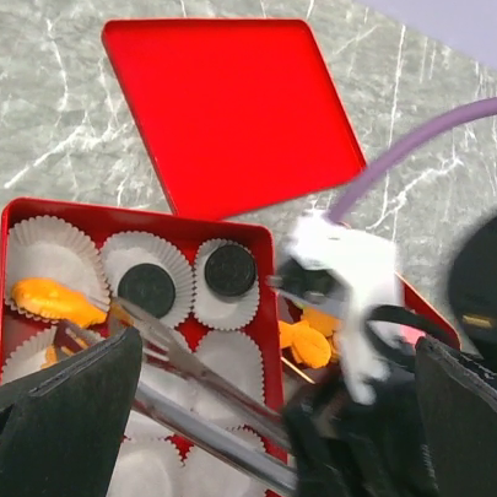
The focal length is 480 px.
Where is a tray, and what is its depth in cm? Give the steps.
Pixel: (246, 130)
Edges: (201, 19), (274, 203)
Span in the image = sqrt((274 - 201)**2 + (203 - 19)**2) = 198 px
True span ~ 20.3 cm
Depth = focal length * true span / span in the image = 480 * 20.3 / 198 = 49.2 cm
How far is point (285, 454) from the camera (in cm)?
38.1
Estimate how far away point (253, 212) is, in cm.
47.7
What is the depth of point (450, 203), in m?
0.651
